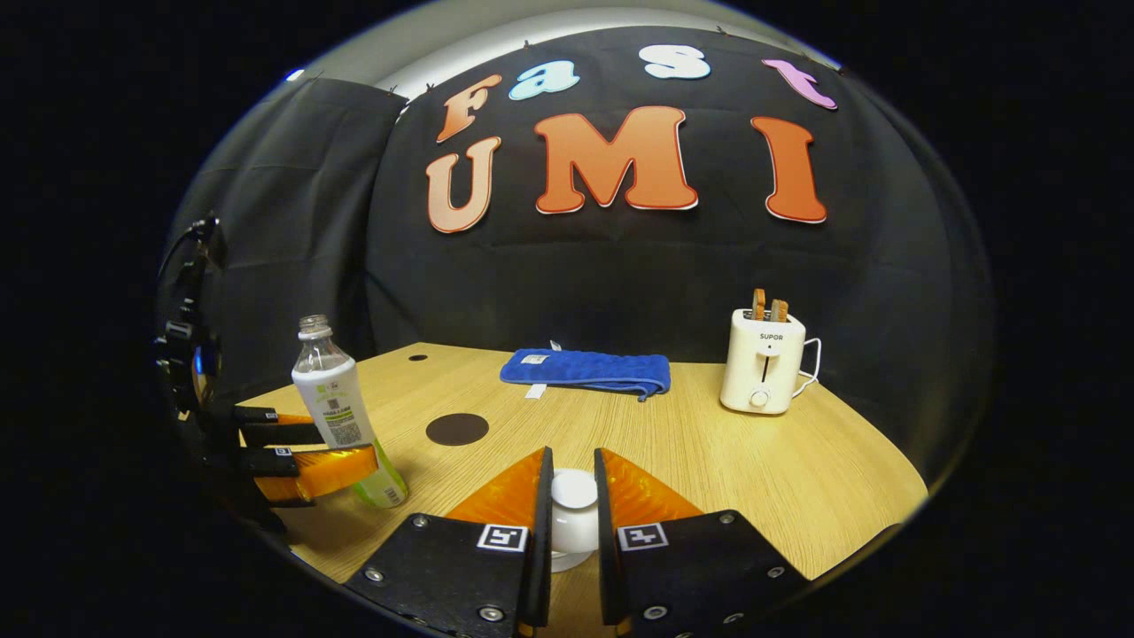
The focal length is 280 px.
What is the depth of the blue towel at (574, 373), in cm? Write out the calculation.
Real span ≈ 33.4 cm
Opposite edges: (501, 370), (670, 379)
Span in pixels = √((670 - 501)² + (379 - 370)²) = 169 px
Depth = focal length · real span / span in pixels = 280 · 33.4 / 169 = 55.3 cm
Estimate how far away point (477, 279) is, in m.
0.71
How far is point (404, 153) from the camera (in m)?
0.71
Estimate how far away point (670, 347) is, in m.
0.58
